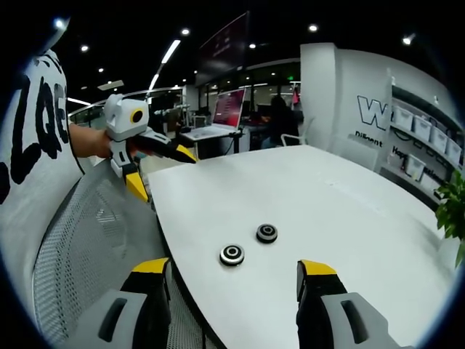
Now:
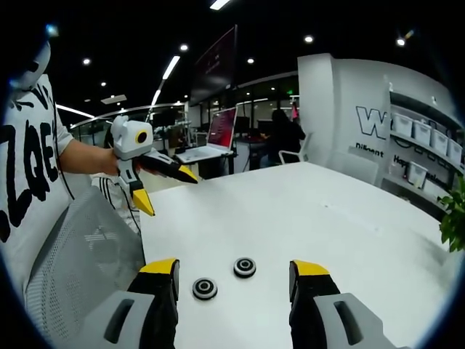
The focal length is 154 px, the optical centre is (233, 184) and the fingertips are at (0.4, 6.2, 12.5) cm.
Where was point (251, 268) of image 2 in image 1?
[273, 234]
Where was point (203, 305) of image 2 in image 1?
[230, 272]
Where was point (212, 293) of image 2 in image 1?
[239, 258]
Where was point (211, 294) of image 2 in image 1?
[238, 260]
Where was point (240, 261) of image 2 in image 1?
[263, 227]
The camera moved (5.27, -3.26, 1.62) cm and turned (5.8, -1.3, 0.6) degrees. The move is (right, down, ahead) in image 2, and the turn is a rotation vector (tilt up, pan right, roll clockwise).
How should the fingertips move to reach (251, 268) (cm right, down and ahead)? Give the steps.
Match in image 1: (273, 234)
Lens distortion: large, but it mostly cancels out here
Without the rotation = (273, 234) rotated by (-5.8, 1.3, -0.6) degrees = (279, 252)
Disparity in x = 279 - 251 = 28 px
Pixels from centre = 279 - 233 = 46 px
Depth = (focal length × move right - pixels from centre × move ahead) / disparity = (154 × 5.27 - 46 × 1.62) / 28 = (811.58 - 74.52) / 28 = 737.06 / 28 = 26.3 cm
Right of the camera ≈ 3.4 cm
Down from the camera ≈ 16.1 cm
From the fingertips = (right, down, depth) - fingertips = (3.4, 16.1, 26.3) - (0.4, 6.2, 12.5) = (3.0, 9.9, 13.8) cm
Between the fingers? no
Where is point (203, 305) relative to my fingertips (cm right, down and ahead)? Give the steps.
Match in image 1: (230, 272)
Lens distortion: too large to triangulate
Depth ≈ 19.5 cm
Right of the camera ≈ -5.0 cm
Down from the camera ≈ 20.0 cm
From the fingertips = (right, down, depth) - fingertips = (-5.0, 20.0, 19.5) - (0.4, 6.2, 12.5) = (-5.4, 13.8, 7.0) cm
Between the fingers? no
